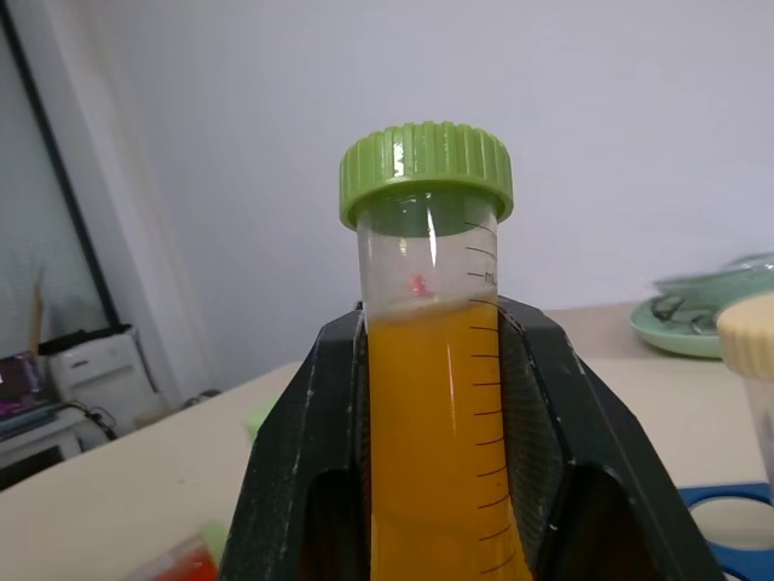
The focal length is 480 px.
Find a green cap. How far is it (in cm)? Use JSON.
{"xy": [413, 157], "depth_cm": 7.7}
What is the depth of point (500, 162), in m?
0.084
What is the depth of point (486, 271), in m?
0.082
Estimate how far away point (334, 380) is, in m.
0.070
